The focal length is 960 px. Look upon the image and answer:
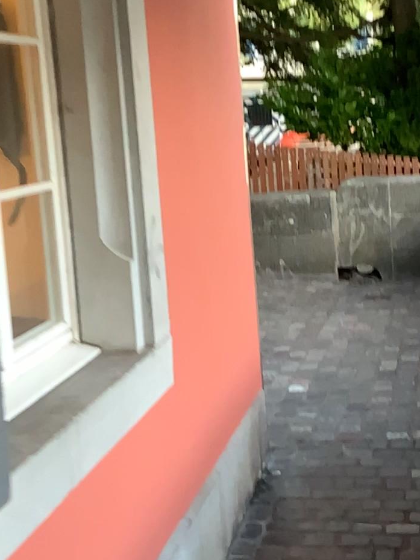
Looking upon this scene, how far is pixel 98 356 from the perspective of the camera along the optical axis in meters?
2.32

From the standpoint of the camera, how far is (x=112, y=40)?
238cm

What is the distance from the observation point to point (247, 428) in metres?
3.75

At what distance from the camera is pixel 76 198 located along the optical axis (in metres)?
2.41

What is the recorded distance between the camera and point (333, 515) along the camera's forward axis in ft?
10.5

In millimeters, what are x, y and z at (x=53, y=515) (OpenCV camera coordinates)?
(-300, 449, 1914)

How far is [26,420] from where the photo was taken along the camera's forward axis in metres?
1.87

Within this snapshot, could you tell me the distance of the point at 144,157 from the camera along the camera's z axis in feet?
7.95

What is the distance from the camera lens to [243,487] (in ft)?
11.3

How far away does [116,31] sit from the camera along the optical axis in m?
2.38

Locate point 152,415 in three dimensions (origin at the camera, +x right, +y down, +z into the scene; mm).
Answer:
(-147, 350, 2554)

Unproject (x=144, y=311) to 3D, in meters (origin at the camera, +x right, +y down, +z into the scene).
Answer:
(-0.17, 0.08, 2.44)
